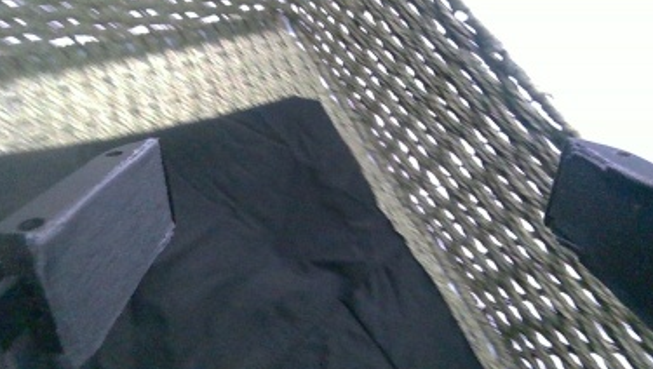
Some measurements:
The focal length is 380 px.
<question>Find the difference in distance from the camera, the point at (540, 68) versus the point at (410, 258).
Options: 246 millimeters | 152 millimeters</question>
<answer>152 millimeters</answer>
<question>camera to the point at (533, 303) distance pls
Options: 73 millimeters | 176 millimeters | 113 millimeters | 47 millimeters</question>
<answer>176 millimeters</answer>
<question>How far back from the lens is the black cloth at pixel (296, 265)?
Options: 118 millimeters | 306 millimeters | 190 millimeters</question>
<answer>190 millimeters</answer>
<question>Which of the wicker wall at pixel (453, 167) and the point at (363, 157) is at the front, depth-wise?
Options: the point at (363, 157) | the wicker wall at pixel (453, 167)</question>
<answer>the wicker wall at pixel (453, 167)</answer>
